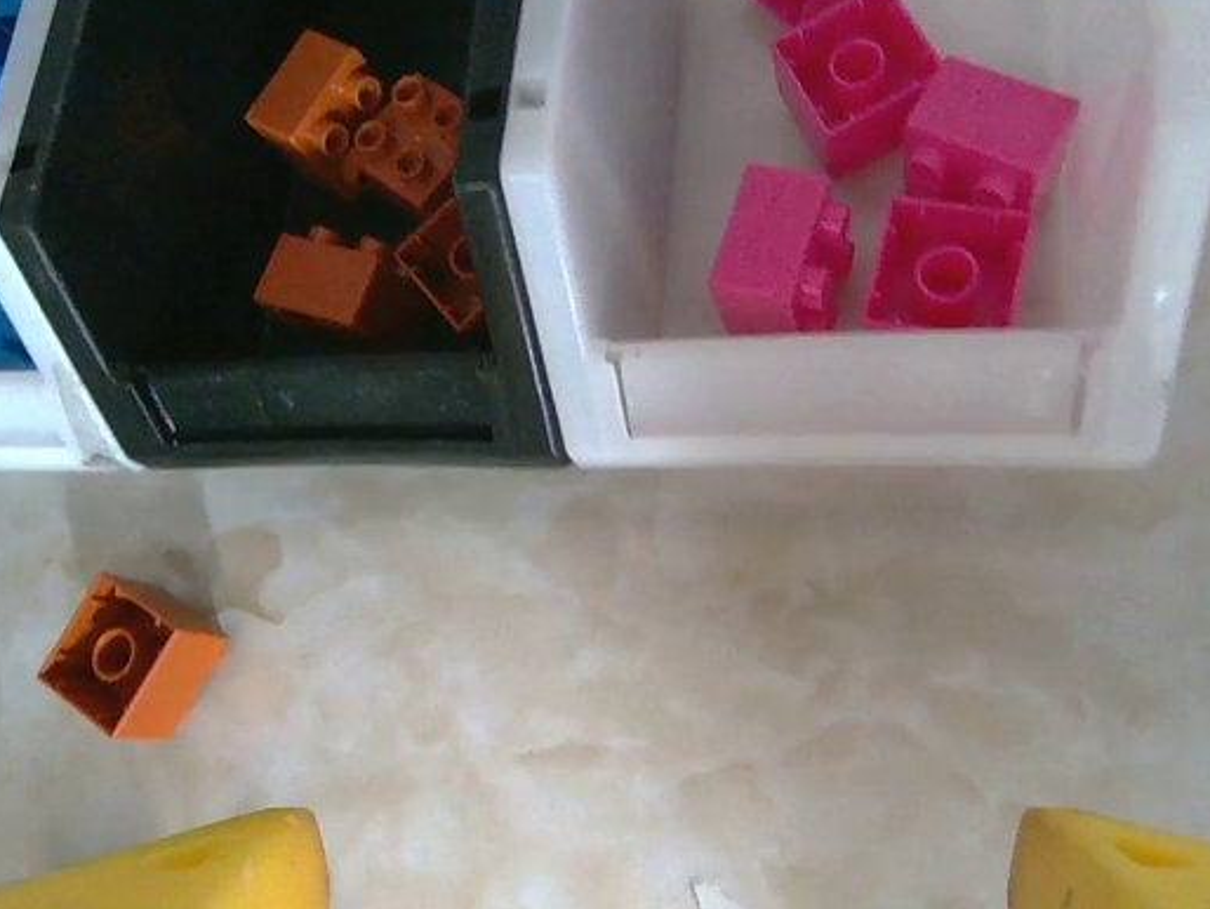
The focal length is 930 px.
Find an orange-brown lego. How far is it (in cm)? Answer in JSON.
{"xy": [133, 660], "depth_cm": 23.3}
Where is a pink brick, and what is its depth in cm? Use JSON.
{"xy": [985, 133], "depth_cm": 19.8}
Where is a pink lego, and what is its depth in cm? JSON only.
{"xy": [782, 267], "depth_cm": 20.1}
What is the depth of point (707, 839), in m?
0.209
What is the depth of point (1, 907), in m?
0.070
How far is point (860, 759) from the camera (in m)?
0.205
